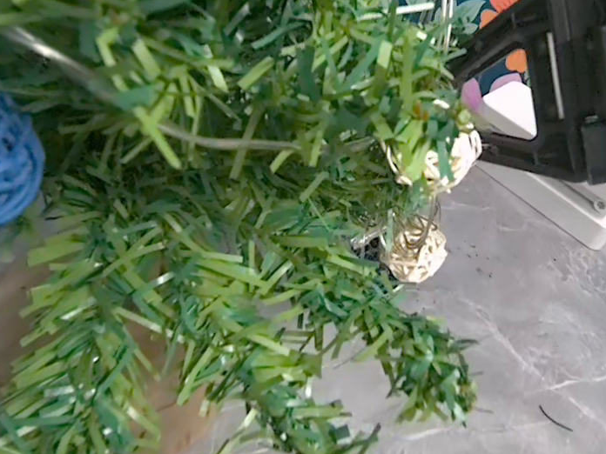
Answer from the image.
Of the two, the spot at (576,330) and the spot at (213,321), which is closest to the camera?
spot at (213,321)

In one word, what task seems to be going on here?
Decorating

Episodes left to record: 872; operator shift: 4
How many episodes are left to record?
There are 872 episodes left to record.

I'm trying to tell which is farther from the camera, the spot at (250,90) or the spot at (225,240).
spot at (225,240)

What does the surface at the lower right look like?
Grey, marble-patterned surface

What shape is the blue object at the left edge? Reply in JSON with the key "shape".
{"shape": "round"}

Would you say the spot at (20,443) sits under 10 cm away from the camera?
No

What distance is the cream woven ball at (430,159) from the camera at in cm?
13.7

